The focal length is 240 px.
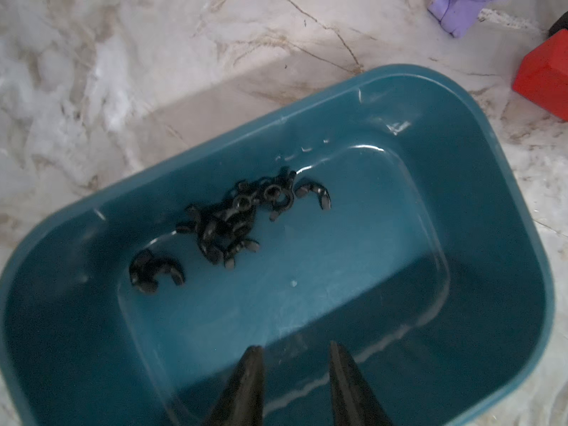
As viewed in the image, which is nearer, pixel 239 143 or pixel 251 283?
pixel 239 143

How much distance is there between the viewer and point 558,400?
171 mm

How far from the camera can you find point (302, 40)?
0.181m

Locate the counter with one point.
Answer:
[71, 110]

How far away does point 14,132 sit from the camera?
16.9cm

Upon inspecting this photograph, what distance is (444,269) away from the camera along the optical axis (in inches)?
6.49

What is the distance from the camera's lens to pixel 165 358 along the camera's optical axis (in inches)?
6.25

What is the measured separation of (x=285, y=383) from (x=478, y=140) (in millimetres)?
178

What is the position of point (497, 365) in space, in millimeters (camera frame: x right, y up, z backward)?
(113, -75, -116)

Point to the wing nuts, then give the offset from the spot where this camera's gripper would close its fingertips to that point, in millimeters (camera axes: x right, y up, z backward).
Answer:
(231, 221), offset (-39, 48, -64)

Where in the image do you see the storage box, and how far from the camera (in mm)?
(485, 228), 126 mm

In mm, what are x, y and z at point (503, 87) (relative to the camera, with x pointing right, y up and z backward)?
(177, 95, -186)

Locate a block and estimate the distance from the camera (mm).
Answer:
(565, 77), 157 mm

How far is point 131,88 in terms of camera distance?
0.569 feet

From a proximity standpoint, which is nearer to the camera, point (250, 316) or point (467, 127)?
point (467, 127)

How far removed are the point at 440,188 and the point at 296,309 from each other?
0.396 feet

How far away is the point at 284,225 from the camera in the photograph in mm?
168

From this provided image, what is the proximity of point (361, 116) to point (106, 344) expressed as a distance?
0.201m

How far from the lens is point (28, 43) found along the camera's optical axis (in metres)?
0.173

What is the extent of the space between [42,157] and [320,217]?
188 millimetres
